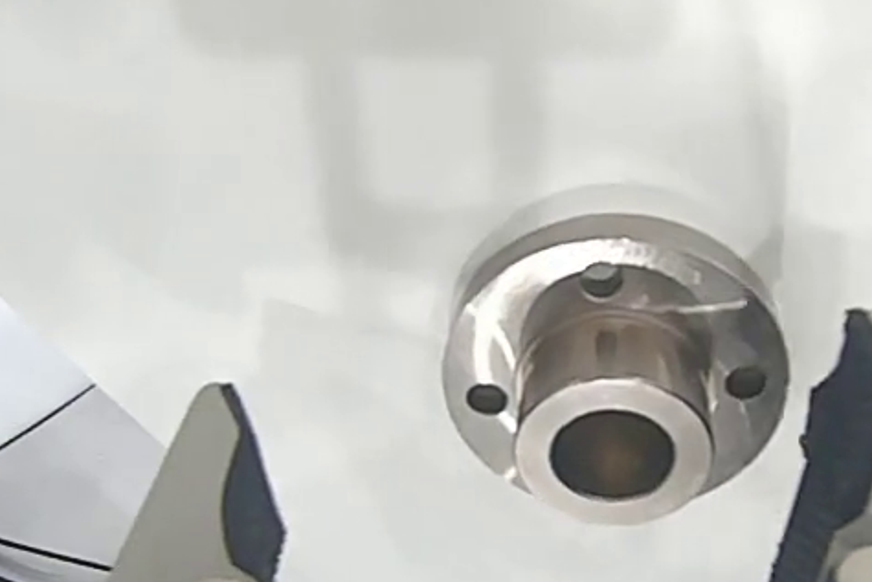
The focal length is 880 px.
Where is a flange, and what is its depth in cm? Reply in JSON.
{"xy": [617, 386], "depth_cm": 12.4}
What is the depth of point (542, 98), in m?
0.122
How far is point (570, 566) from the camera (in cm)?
18.0
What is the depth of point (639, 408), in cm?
12.6
